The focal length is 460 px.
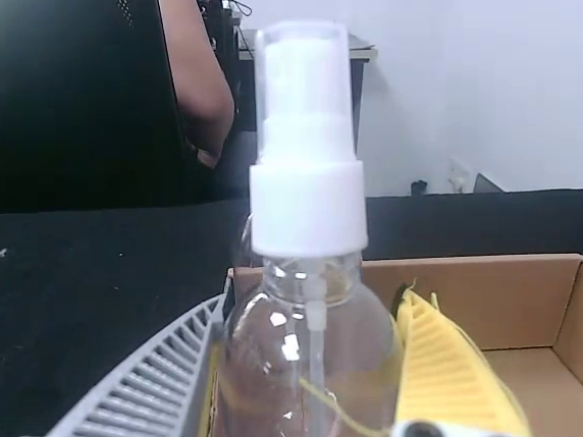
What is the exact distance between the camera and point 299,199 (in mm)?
95

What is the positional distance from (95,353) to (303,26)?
0.660 ft

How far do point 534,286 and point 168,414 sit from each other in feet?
0.57

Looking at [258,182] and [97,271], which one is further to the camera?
[97,271]

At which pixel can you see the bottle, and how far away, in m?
[310,335], 0.100 m

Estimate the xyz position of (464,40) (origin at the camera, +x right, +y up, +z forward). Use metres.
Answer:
(0.470, 0.486, 1.271)

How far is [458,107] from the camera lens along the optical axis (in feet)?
4.41

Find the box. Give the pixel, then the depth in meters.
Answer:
(545, 295), 0.204 meters

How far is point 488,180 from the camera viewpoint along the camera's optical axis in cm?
121.4

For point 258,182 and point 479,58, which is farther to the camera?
point 479,58

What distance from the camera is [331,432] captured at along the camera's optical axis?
0.10m

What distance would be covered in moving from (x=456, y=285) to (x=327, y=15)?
139.2 centimetres

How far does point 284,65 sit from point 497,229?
295 millimetres

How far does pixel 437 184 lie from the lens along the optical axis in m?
1.52

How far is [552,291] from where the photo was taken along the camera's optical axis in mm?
202

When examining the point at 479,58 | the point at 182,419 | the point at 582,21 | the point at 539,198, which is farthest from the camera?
the point at 479,58

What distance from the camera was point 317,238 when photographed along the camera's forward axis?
95 millimetres

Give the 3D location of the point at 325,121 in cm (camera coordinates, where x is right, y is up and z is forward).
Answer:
(0.7, 2.0, 9.5)

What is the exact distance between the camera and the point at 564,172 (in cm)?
94.0
